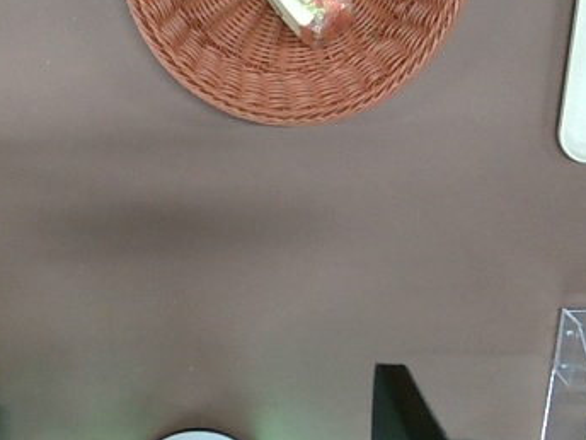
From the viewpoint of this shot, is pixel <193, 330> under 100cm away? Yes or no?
yes
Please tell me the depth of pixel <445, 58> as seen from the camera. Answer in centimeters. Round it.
63cm or so.
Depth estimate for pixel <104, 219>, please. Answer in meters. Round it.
0.66m from the camera.
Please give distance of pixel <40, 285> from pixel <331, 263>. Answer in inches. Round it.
Straight line: 12in.
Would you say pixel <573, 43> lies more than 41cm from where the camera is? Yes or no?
yes
